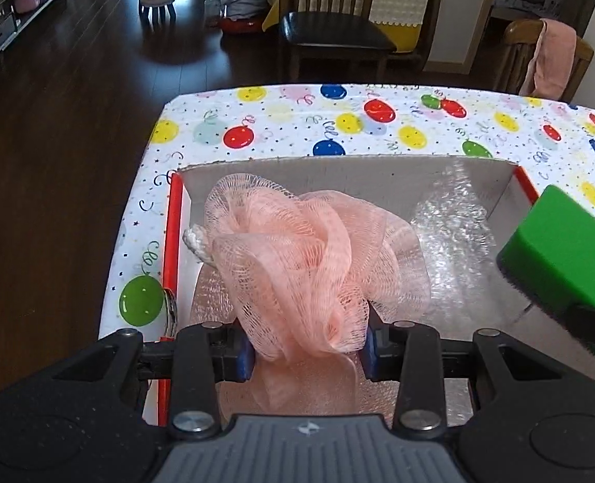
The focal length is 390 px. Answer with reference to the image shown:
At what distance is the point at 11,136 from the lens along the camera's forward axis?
1503 millimetres

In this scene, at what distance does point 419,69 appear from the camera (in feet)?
6.388

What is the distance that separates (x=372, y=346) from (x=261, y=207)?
58 mm

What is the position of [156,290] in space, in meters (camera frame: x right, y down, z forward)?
(-0.118, 0.042, 0.308)

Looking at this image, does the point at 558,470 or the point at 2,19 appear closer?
the point at 558,470

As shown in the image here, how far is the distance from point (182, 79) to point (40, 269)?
1242 millimetres

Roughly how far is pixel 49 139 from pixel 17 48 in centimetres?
151.1

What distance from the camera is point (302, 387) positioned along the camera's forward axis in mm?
121

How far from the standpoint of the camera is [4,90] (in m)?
1.750

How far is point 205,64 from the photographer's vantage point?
196.9 cm

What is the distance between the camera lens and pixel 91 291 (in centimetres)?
108.3

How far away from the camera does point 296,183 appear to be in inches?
10.91

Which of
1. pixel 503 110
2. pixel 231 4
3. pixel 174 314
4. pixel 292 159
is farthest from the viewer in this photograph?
pixel 231 4

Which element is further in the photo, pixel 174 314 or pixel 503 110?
pixel 503 110

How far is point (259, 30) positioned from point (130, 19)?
1.161 m

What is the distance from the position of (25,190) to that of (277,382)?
64.71 inches

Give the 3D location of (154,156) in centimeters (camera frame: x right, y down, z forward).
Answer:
(-16.2, -9.4, 41.1)

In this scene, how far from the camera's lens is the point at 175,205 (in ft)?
0.776

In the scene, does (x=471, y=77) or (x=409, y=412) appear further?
(x=471, y=77)

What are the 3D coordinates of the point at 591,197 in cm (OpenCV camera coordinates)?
(41.3, -5.4, 42.8)

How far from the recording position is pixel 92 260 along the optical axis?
1148 millimetres

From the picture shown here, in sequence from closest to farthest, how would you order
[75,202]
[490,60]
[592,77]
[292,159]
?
[292,159], [592,77], [75,202], [490,60]

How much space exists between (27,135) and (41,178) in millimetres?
387
